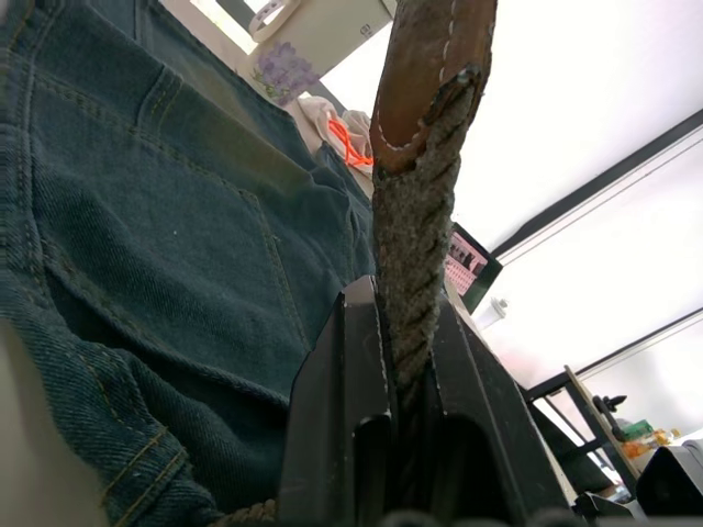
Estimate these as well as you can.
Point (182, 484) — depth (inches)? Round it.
Point (182, 484) sits about 4 inches away.

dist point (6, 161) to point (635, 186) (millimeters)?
The distance is about 1511 millimeters.

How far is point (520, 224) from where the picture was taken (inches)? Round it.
Depth: 53 inches.

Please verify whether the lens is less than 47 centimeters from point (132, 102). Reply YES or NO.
YES.

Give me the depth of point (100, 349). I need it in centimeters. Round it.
13 centimeters.

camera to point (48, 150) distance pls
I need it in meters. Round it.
That's 0.17 meters.

